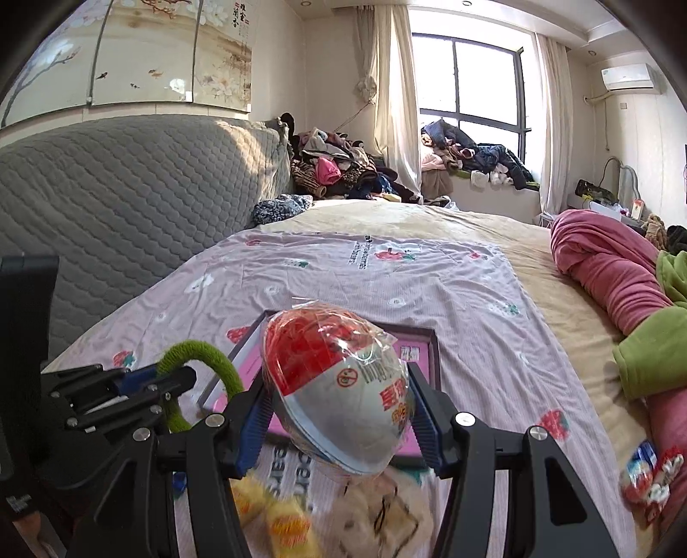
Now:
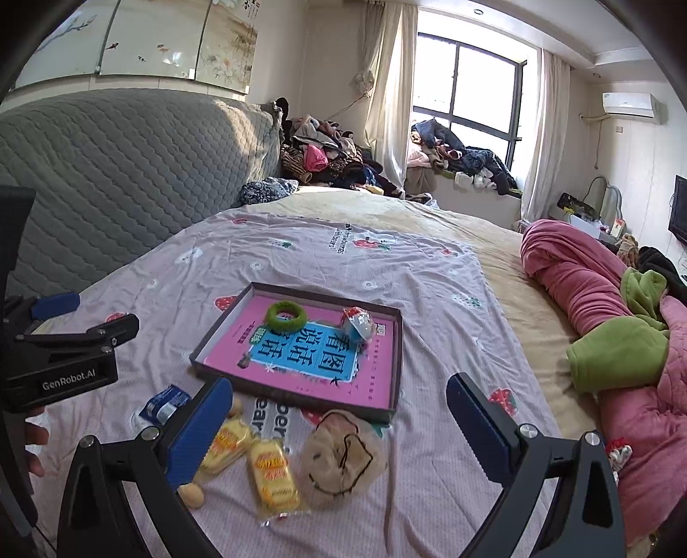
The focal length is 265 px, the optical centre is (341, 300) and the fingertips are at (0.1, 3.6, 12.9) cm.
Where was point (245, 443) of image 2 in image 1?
[259, 504]
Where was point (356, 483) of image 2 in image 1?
[398, 553]
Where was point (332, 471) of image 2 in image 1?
[368, 541]
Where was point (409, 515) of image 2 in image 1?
out of view
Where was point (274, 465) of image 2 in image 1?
[293, 529]
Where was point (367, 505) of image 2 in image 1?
out of view
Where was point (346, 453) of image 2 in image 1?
[383, 515]
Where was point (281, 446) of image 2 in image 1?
[302, 504]
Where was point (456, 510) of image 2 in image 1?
out of view
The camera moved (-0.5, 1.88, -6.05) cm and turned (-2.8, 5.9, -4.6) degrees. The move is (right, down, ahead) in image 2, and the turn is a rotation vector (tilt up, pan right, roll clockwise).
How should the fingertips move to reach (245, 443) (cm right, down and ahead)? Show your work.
Same point in image 1: (259, 504)
Lens distortion: too large to triangulate
Estimated depth ≈ 25.4 cm
Right of the camera ≈ -10.9 cm
Down from the camera ≈ 16.2 cm
From the fingertips = (right, down, depth) - fingertips = (-10.9, 16.2, 25.4) - (0.1, 3.6, 12.9) = (-11.0, 12.6, 12.5) cm
If I closed now, would that point be between the fingertips? no
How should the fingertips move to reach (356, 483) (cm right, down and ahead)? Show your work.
Same point in image 1: (398, 553)
Lens distortion: too large to triangulate
Estimated depth ≈ 19.9 cm
Right of the camera ≈ 1.4 cm
Down from the camera ≈ 16.7 cm
From the fingertips = (right, down, depth) - fingertips = (1.4, 16.7, 19.9) - (0.1, 3.6, 12.9) = (1.3, 13.1, 7.0) cm
If I closed now, would that point be between the fingertips? no
